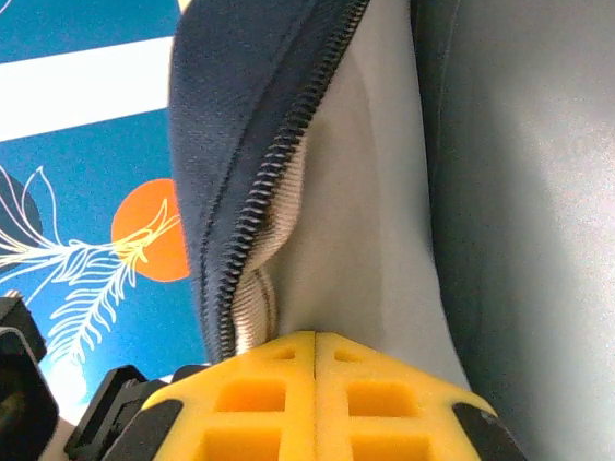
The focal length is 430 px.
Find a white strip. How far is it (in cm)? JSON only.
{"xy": [37, 95], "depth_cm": 62.8}
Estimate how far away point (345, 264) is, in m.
0.095
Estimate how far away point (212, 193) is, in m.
0.075
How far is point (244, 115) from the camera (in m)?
0.072
